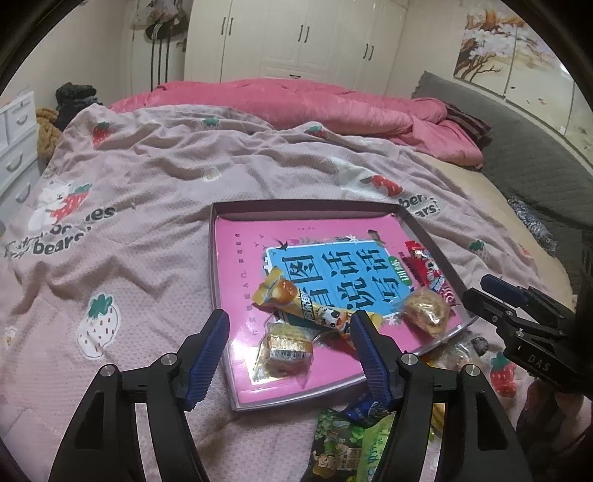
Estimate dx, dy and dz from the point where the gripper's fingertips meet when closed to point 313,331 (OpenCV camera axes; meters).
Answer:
(0.018, 0.031, 0.054)

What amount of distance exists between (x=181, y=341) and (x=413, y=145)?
3.509ft

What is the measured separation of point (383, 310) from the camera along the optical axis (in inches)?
9.13

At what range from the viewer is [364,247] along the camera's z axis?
0.299 metres

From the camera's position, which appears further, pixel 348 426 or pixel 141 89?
pixel 141 89

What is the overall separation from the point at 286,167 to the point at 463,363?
0.411m

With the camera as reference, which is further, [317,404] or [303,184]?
[303,184]

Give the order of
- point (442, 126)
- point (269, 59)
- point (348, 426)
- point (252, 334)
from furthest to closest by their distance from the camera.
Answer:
point (269, 59), point (442, 126), point (252, 334), point (348, 426)

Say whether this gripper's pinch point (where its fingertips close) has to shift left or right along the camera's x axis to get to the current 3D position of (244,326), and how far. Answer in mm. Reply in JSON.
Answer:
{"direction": "left", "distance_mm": 42}

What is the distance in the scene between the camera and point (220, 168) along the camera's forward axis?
1.168 ft

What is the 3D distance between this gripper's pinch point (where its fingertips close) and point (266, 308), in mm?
85

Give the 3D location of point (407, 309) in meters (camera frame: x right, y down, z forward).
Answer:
(0.125, 0.060, 0.220)

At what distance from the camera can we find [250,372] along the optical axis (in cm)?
16.5

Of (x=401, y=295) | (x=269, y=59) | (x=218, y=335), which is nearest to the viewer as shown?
(x=218, y=335)

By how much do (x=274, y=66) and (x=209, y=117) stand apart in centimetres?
214.9

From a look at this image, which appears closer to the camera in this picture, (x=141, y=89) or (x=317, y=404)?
(x=317, y=404)

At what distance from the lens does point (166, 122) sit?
39.3 centimetres

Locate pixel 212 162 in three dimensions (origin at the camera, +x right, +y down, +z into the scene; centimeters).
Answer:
(-13.8, -15.9, 36.0)

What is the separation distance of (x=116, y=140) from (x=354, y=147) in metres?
0.575

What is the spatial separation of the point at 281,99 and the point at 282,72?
6.464 ft

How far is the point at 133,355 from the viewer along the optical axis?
0.146 m

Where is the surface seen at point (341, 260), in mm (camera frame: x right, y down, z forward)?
(60, 8, 272)

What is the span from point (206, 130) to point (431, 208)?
503 mm

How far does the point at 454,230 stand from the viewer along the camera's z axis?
355 mm

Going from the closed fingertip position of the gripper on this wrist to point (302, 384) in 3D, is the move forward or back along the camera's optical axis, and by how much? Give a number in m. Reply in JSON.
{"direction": "forward", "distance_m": 0.035}

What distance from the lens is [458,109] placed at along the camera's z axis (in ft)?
3.560

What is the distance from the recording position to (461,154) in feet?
2.952
